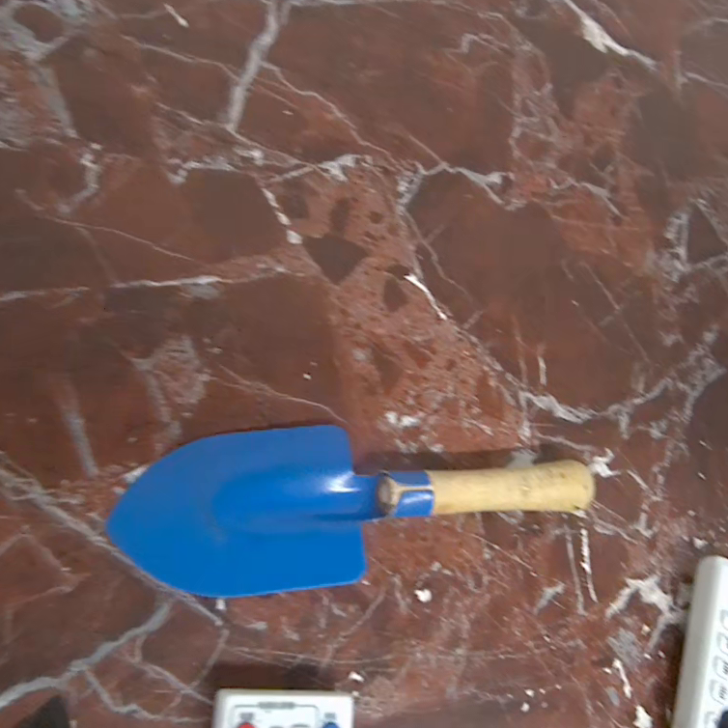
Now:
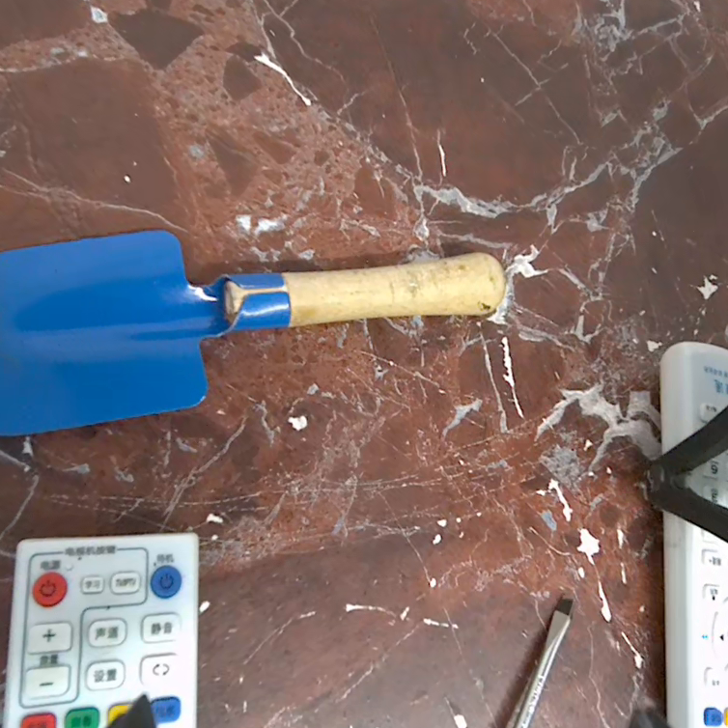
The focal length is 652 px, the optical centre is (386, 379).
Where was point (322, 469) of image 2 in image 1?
[439, 638]
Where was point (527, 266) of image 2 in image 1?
[603, 467]
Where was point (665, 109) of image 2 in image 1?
[714, 334]
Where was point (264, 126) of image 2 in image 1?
[409, 335]
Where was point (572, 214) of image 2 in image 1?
[639, 423]
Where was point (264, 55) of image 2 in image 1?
[412, 275]
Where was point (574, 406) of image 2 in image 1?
[635, 593]
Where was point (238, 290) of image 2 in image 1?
[395, 486]
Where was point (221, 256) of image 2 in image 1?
[373, 446]
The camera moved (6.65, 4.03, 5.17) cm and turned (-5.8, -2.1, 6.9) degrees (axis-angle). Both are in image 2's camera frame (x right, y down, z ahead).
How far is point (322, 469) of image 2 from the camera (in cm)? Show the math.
Match in image 1: (439, 638)
Lens distortion: small, but non-square pixels can throw off triangulation
Estimated depth ≈ 23.3 cm
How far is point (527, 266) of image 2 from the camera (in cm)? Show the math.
Match in image 1: (603, 467)
Lens distortion: small, but non-square pixels can throw off triangulation
Estimated depth ≈ 28.7 cm
